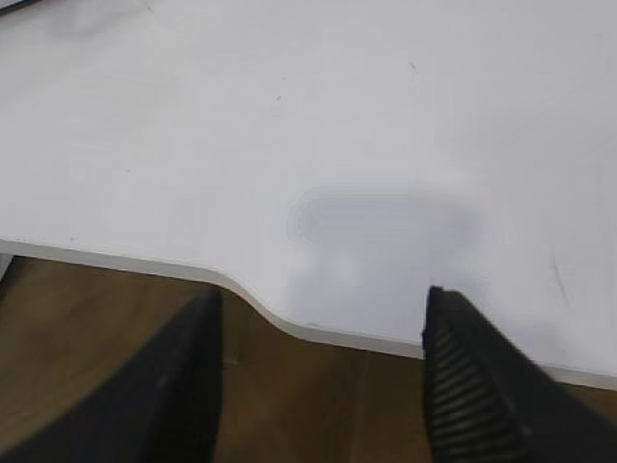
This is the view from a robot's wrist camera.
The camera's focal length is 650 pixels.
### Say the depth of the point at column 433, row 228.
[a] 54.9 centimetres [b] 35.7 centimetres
b

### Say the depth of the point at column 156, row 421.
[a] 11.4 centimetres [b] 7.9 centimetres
b

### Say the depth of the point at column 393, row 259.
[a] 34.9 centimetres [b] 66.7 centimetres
a

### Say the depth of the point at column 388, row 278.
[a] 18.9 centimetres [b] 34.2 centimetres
b

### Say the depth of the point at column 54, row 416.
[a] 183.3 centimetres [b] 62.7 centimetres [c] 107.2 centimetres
c

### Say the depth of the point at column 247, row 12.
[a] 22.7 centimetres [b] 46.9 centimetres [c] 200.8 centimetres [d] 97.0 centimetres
b

